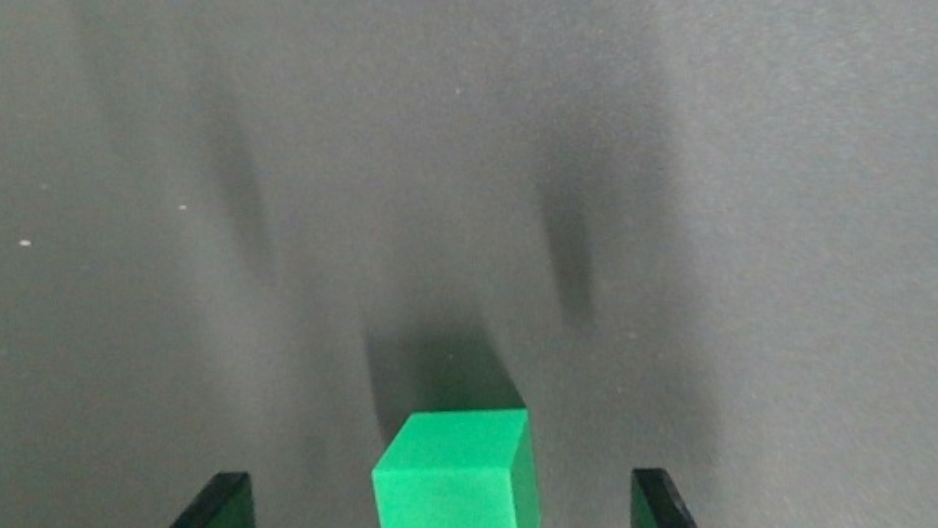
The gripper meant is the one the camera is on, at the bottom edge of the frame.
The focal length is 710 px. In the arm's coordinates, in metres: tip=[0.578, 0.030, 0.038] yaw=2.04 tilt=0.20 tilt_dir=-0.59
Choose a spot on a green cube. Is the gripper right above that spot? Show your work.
Green cube: pixel (456, 503)
Going straight down, the gripper lands at: (451, 504)
Gap right in the picture ≈ 0.000 m
Gap up in the picture ≈ 0.001 m
Picture right, in the arm's axes = (cos(yaw), sin(yaw)) = (cos(2.04), sin(2.04)) = (-0.452, 0.892)
Picture up, in the arm's axes = (-sin(yaw), cos(yaw)) = (-0.892, -0.452)
Move = gap right * picture right + gap up * picture up = 0.000 * (-0.452, 0.892) + 0.001 * (-0.892, -0.452) = (-0.001, 0.000) m
Target = tip + move = (0.578, 0.030) + (-0.001, 0.000) = (0.577, 0.030) m
Length of the move = sqrt((-0.001)^2 + 0.000^2) = 0.001 m
Lined up (within 0.02 m)? 0.001 < 0.02, so yes
